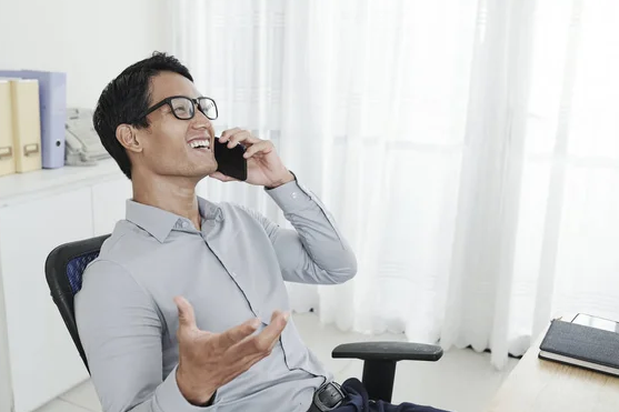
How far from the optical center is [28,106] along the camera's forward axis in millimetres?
2415

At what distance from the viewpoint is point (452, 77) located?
2786mm

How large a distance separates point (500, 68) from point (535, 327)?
1.08 metres

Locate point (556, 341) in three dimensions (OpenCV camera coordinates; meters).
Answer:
(0.52, 0.29, 1.41)

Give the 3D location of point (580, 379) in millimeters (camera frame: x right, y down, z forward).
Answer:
(529, 338, 1307)

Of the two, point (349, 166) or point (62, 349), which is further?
point (349, 166)

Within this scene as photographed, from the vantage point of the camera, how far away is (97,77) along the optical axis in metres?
3.01

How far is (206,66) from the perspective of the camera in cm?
321

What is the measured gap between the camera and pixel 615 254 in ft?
8.75

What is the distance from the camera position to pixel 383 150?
2940 millimetres

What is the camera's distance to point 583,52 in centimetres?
253

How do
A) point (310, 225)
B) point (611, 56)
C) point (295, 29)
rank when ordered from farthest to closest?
point (295, 29)
point (611, 56)
point (310, 225)

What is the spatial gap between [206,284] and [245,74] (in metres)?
1.94

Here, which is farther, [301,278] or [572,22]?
[572,22]

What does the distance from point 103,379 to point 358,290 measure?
2.05m

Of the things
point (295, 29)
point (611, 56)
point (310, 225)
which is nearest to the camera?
point (310, 225)

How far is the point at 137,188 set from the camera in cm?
153

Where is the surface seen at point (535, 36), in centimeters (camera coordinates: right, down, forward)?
(85, -64, 255)

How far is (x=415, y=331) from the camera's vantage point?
3.04m

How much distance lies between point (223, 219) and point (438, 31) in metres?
1.58

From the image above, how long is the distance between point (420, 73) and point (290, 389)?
177cm

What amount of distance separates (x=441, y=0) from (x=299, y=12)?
2.10 feet

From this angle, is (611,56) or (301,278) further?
(611,56)
